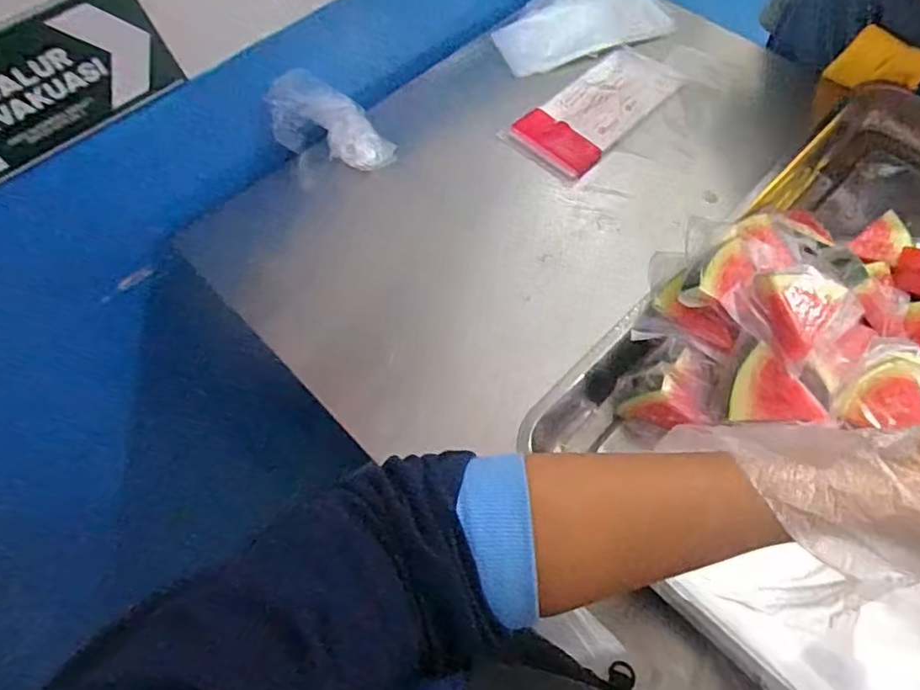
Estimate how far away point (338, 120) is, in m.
0.708
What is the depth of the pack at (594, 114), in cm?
74.5
